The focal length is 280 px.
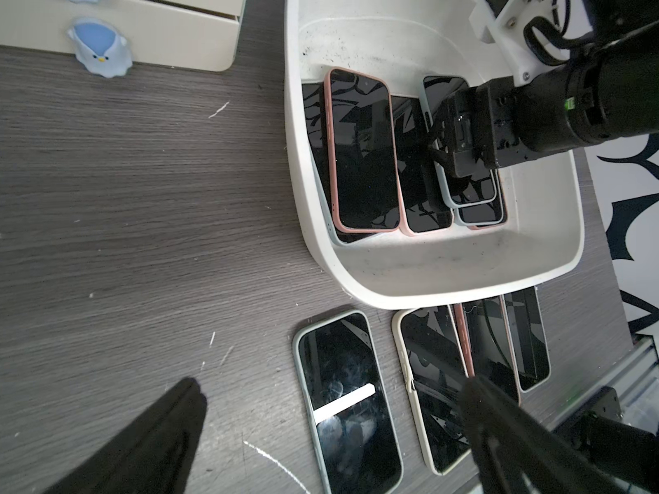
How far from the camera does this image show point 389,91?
28.4 cm

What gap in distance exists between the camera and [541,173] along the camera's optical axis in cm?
35.2

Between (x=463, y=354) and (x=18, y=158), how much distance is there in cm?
40.5

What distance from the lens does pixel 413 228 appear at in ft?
0.954

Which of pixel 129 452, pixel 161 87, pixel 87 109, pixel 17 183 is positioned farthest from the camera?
pixel 161 87

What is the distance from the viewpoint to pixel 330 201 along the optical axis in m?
0.247

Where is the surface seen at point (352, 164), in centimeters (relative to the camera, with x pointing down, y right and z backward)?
(-7.3, 2.2, -25.8)

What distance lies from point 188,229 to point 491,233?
14.02 inches

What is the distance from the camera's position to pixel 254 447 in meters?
0.210

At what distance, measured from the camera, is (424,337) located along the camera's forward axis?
0.945ft

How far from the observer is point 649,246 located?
532 millimetres

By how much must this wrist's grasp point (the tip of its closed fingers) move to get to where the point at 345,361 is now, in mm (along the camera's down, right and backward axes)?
(46, 15, -149)

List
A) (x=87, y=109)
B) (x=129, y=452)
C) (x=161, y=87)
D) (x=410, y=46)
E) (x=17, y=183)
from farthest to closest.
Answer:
(x=410, y=46)
(x=161, y=87)
(x=87, y=109)
(x=17, y=183)
(x=129, y=452)

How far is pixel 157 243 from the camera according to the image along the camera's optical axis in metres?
0.197

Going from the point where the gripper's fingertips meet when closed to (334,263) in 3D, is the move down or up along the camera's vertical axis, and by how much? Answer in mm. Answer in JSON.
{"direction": "up", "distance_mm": 39}

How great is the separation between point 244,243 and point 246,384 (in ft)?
0.333

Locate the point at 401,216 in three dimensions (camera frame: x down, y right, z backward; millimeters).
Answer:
(-30, 75, -288)

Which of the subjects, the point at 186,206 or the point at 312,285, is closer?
the point at 186,206

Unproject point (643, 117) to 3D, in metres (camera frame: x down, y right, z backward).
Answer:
(-0.071, 0.182, -0.159)

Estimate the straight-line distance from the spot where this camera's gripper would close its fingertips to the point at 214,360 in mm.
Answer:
140

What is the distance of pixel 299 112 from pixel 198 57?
10.8cm

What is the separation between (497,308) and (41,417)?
42.2 centimetres

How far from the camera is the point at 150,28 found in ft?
0.582

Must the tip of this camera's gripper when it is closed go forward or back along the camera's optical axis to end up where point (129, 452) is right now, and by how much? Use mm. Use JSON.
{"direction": "back", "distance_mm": 33}

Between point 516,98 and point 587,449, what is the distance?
0.449m

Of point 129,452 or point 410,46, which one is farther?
point 410,46

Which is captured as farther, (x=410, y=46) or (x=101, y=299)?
(x=410, y=46)
